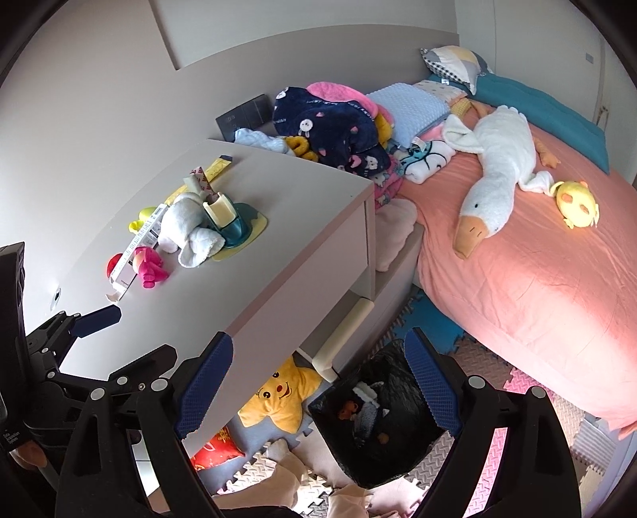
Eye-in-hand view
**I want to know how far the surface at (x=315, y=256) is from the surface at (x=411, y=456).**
0.697 metres.

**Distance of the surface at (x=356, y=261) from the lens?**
0.382 metres.

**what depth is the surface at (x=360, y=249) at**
0.373 metres.

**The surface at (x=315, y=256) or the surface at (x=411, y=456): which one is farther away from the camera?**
The surface at (x=411, y=456).

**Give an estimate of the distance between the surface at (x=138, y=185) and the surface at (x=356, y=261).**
0.541 metres.

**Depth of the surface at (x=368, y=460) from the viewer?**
0.603 metres.

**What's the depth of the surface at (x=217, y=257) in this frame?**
0.272 metres.

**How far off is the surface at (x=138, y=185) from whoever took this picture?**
0.456 metres.

